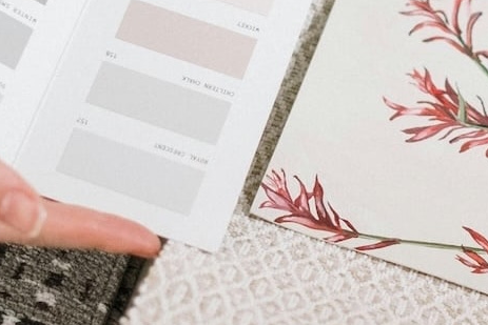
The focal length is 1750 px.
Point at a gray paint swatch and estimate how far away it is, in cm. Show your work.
Pixel: (131, 171)
Edges: (64, 148), (197, 193)
Apparent span = √((197 − 64)² + (193 − 148)²) = 140 px
Physical span ≈ 5.5 cm
Depth = focal length × physical span / apparent span = 1750 × 5.5 / 140 = 68.8 cm
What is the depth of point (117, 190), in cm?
68.9
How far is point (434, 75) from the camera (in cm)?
72.6
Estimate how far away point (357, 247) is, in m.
0.688
